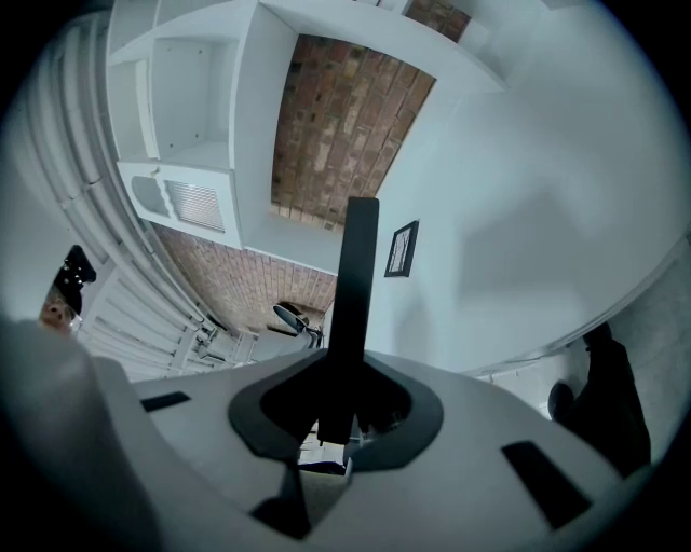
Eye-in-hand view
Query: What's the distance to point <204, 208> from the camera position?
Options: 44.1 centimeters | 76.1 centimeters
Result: 44.1 centimeters
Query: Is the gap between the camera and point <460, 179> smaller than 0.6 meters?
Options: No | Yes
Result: Yes
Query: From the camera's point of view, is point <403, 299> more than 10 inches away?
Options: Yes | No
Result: Yes
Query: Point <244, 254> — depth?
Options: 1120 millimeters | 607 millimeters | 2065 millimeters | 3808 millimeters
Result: 1120 millimeters
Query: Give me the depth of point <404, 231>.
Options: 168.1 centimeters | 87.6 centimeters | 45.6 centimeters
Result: 45.6 centimeters
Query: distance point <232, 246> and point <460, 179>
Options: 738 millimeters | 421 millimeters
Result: 738 millimeters
